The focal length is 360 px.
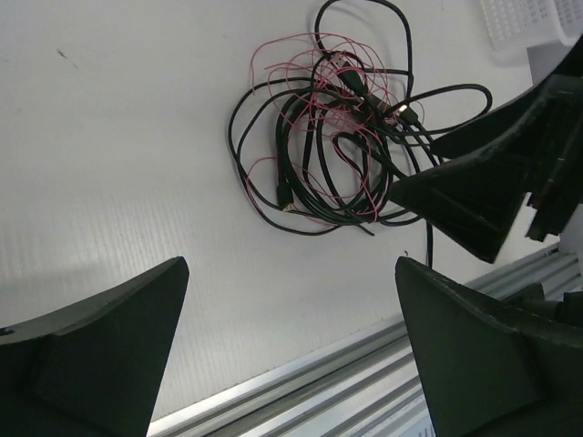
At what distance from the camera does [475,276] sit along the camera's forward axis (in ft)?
1.668

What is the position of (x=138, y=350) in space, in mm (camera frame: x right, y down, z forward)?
(-43, 35, 106)

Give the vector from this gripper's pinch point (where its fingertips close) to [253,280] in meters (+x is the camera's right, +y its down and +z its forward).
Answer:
(-0.025, 0.028, 0.171)

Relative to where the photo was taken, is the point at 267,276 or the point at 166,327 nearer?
the point at 166,327

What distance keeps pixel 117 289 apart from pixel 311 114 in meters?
0.298

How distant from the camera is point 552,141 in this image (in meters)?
0.156

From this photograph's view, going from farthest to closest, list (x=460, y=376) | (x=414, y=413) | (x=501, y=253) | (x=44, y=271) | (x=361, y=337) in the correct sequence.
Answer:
(x=501, y=253) > (x=414, y=413) > (x=361, y=337) > (x=44, y=271) > (x=460, y=376)

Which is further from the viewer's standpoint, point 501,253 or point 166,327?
point 501,253

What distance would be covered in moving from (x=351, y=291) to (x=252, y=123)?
0.653ft

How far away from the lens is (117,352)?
0.308 feet

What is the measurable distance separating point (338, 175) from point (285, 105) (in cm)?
9.1

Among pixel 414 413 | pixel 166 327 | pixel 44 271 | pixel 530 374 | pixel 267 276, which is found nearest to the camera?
pixel 530 374

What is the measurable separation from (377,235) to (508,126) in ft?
0.616

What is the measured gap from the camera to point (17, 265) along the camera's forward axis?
234mm

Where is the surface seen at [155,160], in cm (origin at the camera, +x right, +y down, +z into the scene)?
(-10.2, -5.6, 28.3)

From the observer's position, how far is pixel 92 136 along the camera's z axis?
0.261m

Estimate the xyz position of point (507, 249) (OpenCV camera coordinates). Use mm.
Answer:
(363, 30, 563)

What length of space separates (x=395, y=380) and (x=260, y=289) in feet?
0.678

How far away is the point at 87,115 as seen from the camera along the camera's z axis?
0.261 m

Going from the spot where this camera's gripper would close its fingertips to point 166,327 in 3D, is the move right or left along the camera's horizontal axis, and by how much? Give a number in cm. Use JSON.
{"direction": "left", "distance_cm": 4.0}

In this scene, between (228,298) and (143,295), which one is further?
(228,298)

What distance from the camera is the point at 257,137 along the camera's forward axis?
1.091ft

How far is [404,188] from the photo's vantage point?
9.06 inches

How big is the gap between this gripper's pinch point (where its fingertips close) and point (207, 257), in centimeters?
16.3

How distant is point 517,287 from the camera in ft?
1.842

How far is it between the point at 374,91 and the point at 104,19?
28.9 centimetres

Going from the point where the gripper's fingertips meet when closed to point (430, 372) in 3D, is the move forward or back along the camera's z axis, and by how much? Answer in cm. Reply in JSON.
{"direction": "back", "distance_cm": 3.6}
